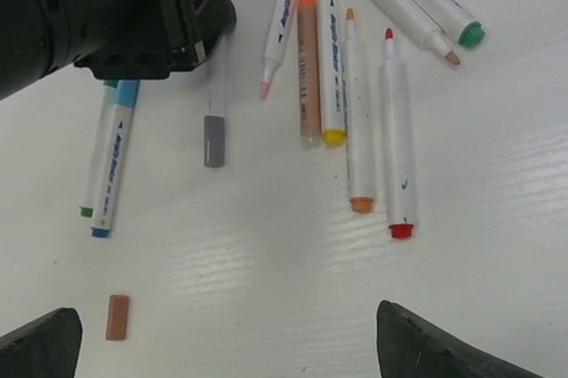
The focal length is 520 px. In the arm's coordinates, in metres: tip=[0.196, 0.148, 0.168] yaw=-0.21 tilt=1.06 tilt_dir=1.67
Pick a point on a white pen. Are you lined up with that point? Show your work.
White pen: pixel (395, 120)
Spot straight below the gripper: (366, 311)
Error right in the image ≈ 0.023 m
Error up in the image ≈ 0.100 m
Image right, in the arm's axes = (cos(yaw), sin(yaw)) = (cos(-0.21), sin(-0.21)) = (0.978, -0.208)
Image up, in the arm's axes = (-sin(yaw), cos(yaw)) = (0.208, 0.978)
Move = error right × image right + error up × image up = 0.023 × (0.978, -0.208) + 0.100 × (0.208, 0.978) = (0.043, 0.093) m
New position = tip + move = (0.196, 0.148) + (0.043, 0.093) = (0.239, 0.241) m
Distance to move = √(0.043² + 0.093²) = 0.102 m
Lined up (within 0.02 m)? 0.102 ≥ 0.02, so no
